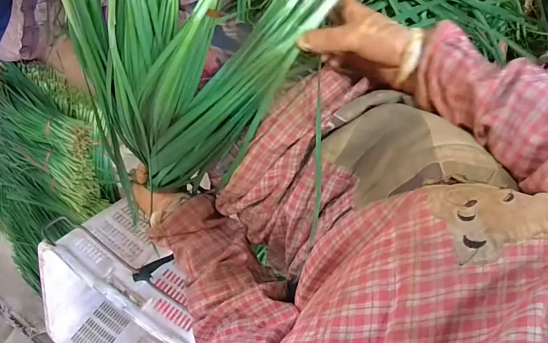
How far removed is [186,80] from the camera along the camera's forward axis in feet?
1.00

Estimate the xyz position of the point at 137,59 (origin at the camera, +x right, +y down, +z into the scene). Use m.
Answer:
(-0.123, -0.094, 0.289)

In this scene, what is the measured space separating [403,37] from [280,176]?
0.17 meters

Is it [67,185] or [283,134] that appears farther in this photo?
[67,185]

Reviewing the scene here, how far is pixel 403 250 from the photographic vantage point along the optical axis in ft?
0.67

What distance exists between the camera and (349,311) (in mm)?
190

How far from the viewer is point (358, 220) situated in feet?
0.91

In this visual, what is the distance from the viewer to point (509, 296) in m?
0.16

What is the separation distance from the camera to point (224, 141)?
0.34m

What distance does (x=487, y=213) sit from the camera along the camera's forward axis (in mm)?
191

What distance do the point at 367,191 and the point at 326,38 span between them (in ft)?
0.45

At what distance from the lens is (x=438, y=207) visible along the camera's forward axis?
214 mm

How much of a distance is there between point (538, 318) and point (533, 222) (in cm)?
7.4

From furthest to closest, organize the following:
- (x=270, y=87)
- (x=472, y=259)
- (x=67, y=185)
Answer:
1. (x=67, y=185)
2. (x=270, y=87)
3. (x=472, y=259)

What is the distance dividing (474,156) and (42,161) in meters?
0.96

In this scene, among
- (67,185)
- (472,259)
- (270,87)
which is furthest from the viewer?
(67,185)

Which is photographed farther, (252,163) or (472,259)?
(252,163)

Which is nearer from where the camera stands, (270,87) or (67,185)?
(270,87)

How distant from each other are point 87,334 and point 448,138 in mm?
1284

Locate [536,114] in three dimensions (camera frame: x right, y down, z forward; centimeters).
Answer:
(19.7, -3.5, 21.5)

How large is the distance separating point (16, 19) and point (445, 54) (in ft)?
3.03

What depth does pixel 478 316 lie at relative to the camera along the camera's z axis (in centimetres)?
16.1

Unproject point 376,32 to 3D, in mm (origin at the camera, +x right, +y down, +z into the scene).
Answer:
(87, -117, 280)
